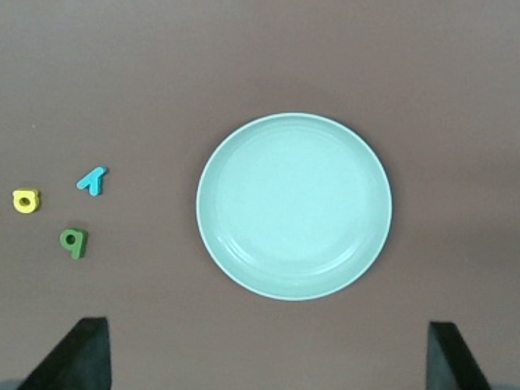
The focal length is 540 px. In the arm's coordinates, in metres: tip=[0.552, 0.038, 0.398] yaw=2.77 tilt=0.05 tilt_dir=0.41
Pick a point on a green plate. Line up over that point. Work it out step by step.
Green plate: at (293, 206)
Spot straight below the gripper: (306, 139)
Error right in the picture ~ -0.015 m
Error up in the picture ~ -0.072 m
Picture right, in the arm's axes = (cos(yaw), sin(yaw)) = (cos(2.77), sin(2.77)) = (-0.932, 0.363)
Picture up, in the arm's axes = (-sin(yaw), cos(yaw)) = (-0.363, -0.932)
Move = error right * picture right + error up * picture up = -0.015 * (-0.932, 0.363) + (-0.072) * (-0.363, -0.932) = (0.040, 0.062) m
Target = tip + move = (0.552, 0.038) + (0.040, 0.062) = (0.592, 0.100) m
Distance to move = sqrt(0.040**2 + 0.062**2) = 0.074 m
Lined up before the move (within 0.02 m)? 0.074 >= 0.02, so no
